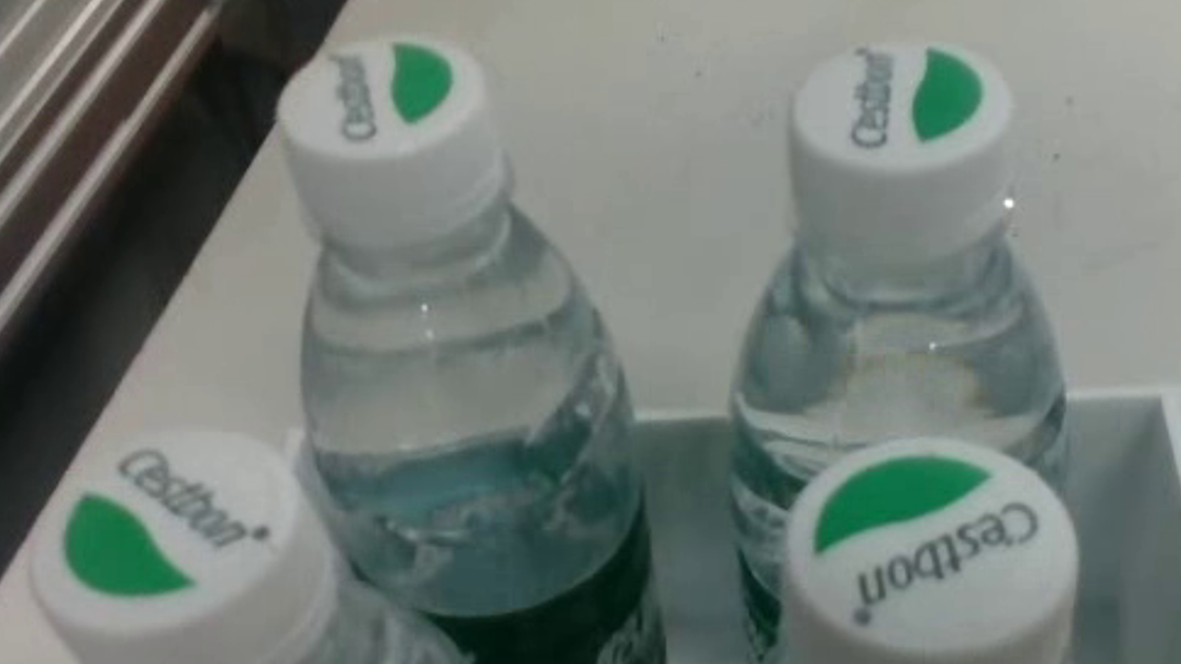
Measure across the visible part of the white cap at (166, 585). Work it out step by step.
Real size: about 2.9 cm
Edge pixels: (72, 646), (302, 498)
Size in the image = sqrt((302 - 72)^2 + (646 - 498)^2) = 274 px
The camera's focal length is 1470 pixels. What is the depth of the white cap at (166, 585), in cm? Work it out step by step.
Distance = focal length * real size / size in the image = 1470 * 2.9 / 274 = 15.6 cm
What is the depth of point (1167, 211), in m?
0.468
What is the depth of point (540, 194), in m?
0.500
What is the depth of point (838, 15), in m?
0.550
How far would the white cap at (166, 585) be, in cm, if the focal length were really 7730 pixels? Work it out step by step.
Distance = focal length * real size / size in the image = 7730 * 2.9 / 274 = 81.8 cm
